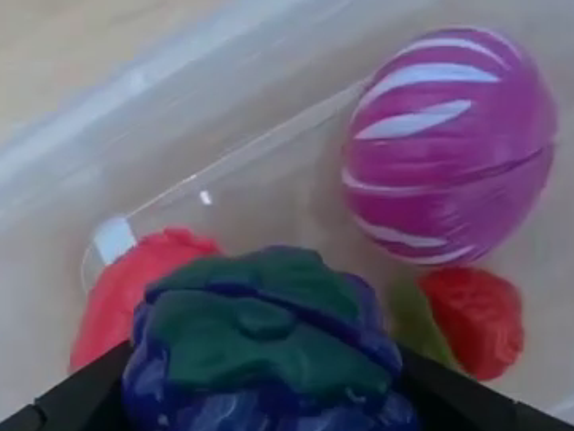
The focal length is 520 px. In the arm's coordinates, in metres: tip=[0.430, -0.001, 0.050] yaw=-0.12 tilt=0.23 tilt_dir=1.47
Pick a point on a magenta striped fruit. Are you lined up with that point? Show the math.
Magenta striped fruit: pixel (449, 124)
Where the gripper would land: (261, 365)
Error right in the image ~ 0.039 m
Error up in the image ~ 0.051 m
Image right, in the arm's axes = (cos(yaw), sin(yaw)) = (cos(-0.12), sin(-0.12)) = (0.993, -0.120)
Image up, in the arm's axes = (-sin(yaw), cos(yaw)) = (0.120, 0.993)
Move = error right * image right + error up * image up = 0.039 * (0.993, -0.120) + 0.051 * (0.120, 0.993) = (0.045, 0.046) m
Target = tip + move = (0.430, -0.001) + (0.045, 0.046) = (0.475, 0.045) m
Distance to move = sqrt(0.045**2 + 0.046**2) = 0.064 m
Lined up (within 0.02 m)? 0.064 >= 0.02, so no
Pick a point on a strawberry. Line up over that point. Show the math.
Strawberry: pixel (476, 320)
Where the gripper would land: (261, 365)
Error right in the image ~ 0.056 m
Error up in the image ~ 0.006 m
Image right, in the arm's axes = (cos(yaw), sin(yaw)) = (cos(-0.12), sin(-0.12)) = (0.993, -0.120)
Image up, in the arm's axes = (-sin(yaw), cos(yaw)) = (0.120, 0.993)
Move = error right * image right + error up * image up = 0.056 * (0.993, -0.120) + 0.006 * (0.120, 0.993) = (0.056, -0.001) m
Target = tip + move = (0.430, -0.001) + (0.056, -0.001) = (0.486, -0.002) m
Distance to move = sqrt(0.056**2 + (-0.001)**2) = 0.056 m
Lined up before the move (within 0.02 m)? 0.056 >= 0.02, so no
